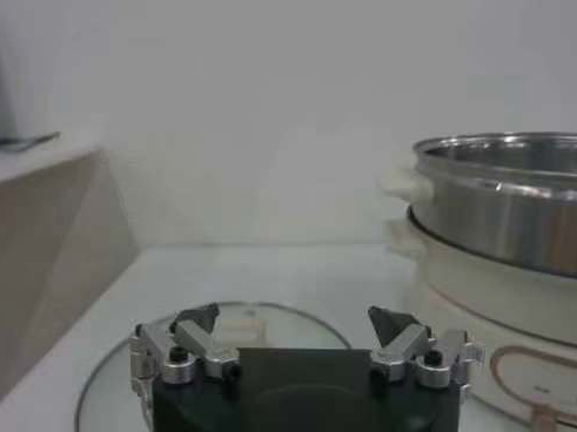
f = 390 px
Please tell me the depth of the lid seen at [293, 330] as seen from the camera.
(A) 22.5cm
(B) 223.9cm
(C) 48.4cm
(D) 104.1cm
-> C
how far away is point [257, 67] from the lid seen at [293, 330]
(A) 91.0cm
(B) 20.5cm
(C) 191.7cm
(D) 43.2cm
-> D
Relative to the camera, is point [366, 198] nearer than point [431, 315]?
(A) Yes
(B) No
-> B
